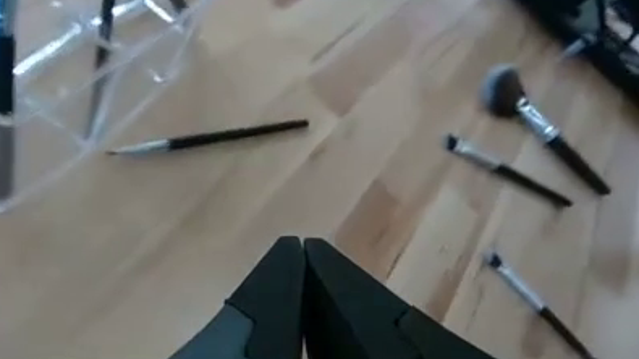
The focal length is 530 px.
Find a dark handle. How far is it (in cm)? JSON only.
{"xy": [557, 144], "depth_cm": 47.6}
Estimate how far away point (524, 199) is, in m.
0.425
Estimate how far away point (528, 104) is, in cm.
48.0
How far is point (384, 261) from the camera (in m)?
0.329
